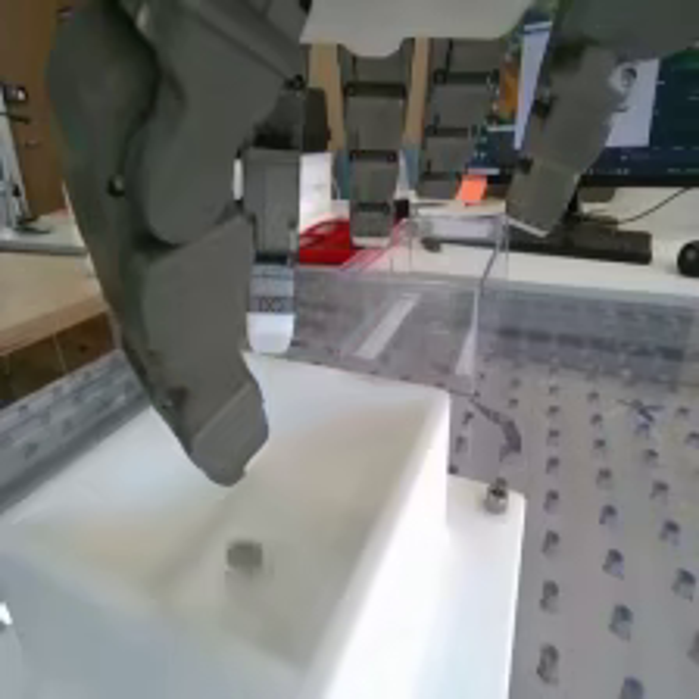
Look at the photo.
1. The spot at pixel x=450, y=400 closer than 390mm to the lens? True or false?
true
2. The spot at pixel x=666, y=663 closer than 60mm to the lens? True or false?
false
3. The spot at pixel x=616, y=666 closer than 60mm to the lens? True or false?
false
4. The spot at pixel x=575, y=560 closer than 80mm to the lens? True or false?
false
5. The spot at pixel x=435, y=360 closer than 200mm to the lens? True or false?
false
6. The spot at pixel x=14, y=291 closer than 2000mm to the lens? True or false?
true
